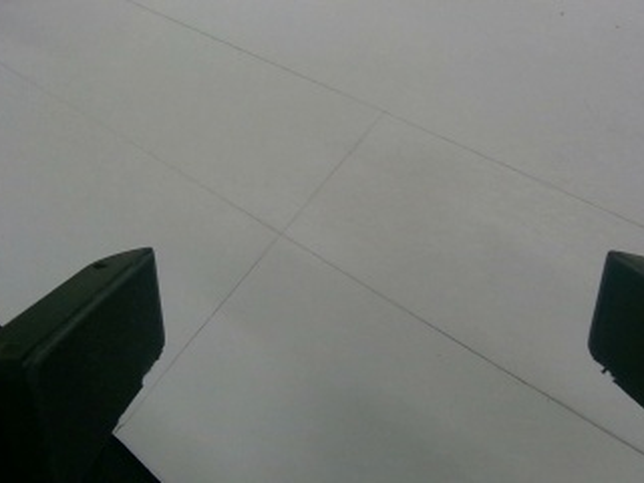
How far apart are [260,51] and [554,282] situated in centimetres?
21.8

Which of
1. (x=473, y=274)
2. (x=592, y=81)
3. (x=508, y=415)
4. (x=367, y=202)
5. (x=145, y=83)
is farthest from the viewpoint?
(x=145, y=83)

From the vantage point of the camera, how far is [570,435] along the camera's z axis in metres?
0.159

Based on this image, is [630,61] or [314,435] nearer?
[314,435]

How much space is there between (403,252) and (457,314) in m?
0.037

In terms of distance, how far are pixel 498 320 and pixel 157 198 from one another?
17.6cm

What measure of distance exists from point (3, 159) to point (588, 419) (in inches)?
12.60

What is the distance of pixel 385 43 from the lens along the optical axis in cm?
27.1

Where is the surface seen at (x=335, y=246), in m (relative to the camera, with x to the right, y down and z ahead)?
(0.006, 0.002, 0.207)

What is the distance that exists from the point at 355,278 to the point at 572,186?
0.381ft

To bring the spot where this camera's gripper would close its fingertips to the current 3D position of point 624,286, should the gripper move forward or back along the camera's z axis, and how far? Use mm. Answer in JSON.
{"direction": "back", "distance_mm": 31}

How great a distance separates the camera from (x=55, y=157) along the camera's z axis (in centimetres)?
25.2

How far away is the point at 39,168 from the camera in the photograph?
250 millimetres

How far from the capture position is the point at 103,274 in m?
0.079

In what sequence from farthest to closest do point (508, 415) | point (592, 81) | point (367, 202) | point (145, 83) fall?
point (145, 83), point (592, 81), point (367, 202), point (508, 415)

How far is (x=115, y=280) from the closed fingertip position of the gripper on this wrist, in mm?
59

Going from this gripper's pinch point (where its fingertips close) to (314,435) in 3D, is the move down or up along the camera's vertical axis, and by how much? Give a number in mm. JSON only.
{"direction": "down", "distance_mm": 69}

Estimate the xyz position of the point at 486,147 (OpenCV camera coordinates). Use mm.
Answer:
(85, -49, 225)

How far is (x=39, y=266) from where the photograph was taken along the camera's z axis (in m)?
0.218

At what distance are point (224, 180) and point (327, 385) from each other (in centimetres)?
11.9

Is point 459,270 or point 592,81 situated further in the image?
point 592,81

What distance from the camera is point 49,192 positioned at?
24.0 cm

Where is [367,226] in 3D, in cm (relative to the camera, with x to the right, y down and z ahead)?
(2.2, -0.7, 21.0)

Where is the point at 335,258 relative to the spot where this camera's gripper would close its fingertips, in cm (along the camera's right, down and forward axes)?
(-0.6, 0.2, 9.2)

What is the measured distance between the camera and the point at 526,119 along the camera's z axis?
0.231 metres

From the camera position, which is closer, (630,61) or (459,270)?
(459,270)

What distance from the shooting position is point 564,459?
155 mm
